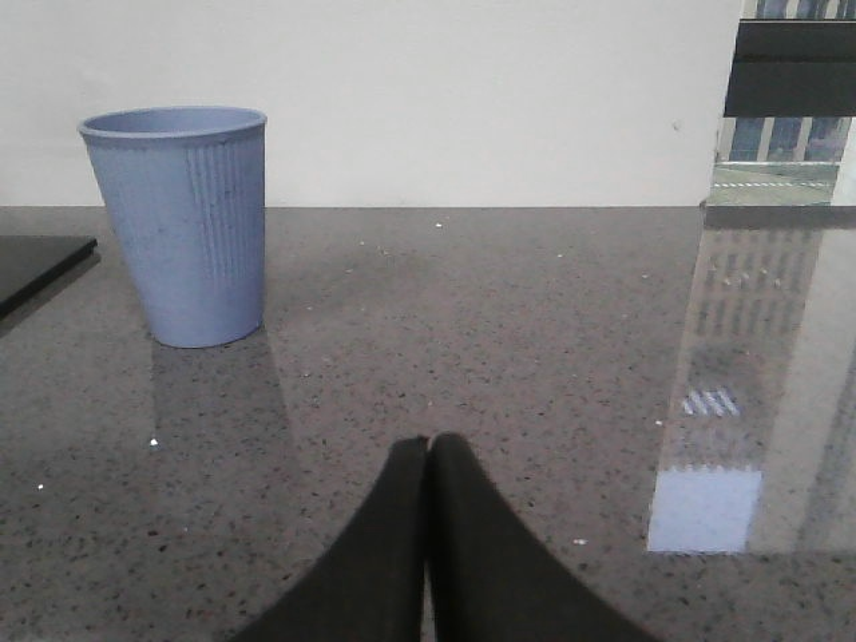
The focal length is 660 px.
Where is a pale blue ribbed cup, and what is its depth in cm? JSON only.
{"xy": [183, 225], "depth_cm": 29.5}
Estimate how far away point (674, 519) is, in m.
0.227
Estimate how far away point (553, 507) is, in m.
0.230
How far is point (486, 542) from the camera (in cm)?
7.5
